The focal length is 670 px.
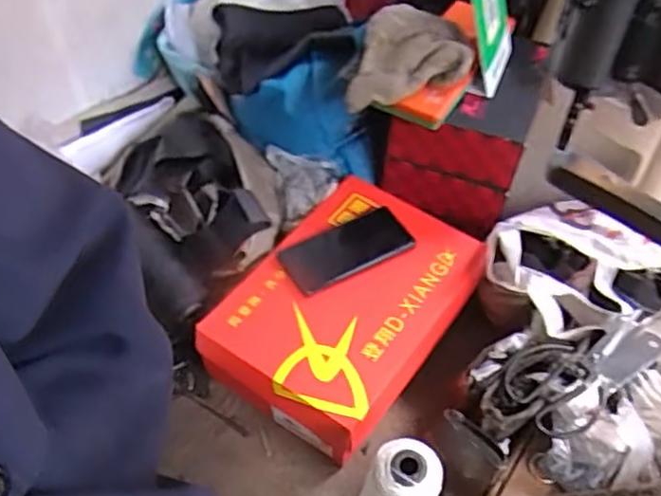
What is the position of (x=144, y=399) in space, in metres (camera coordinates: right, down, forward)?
(-0.093, 0.076, 0.330)

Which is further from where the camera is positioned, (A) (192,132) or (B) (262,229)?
(A) (192,132)

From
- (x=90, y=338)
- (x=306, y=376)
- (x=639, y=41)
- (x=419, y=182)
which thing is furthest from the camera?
(x=419, y=182)

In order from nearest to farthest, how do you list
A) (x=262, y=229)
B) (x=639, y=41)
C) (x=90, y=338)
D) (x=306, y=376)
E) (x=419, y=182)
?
(x=90, y=338) → (x=639, y=41) → (x=306, y=376) → (x=262, y=229) → (x=419, y=182)

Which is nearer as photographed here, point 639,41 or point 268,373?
point 639,41

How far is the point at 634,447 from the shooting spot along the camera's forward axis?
618 mm

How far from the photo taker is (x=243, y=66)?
85.4 cm

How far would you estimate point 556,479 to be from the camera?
0.657 m

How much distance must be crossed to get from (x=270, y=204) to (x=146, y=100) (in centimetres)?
27.1

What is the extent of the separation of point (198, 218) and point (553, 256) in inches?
17.53

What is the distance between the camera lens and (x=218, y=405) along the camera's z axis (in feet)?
2.557

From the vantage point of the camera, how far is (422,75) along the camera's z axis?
78.2 centimetres

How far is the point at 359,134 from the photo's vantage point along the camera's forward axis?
2.779 feet

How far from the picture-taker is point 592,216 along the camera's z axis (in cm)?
86.2

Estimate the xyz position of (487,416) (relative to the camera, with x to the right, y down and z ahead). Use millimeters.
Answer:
(163, 175, 678)

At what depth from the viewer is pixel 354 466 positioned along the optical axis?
0.739 meters

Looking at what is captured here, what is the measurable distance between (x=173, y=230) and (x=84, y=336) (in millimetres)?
527

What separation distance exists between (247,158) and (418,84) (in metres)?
0.230

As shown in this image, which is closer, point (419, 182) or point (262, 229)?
point (262, 229)

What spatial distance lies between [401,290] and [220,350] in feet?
0.698

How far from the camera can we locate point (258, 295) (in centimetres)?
74.9

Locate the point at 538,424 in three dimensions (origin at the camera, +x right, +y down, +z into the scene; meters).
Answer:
(0.211, 0.180, 0.663)

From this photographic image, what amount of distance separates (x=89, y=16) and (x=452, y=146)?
1.461ft
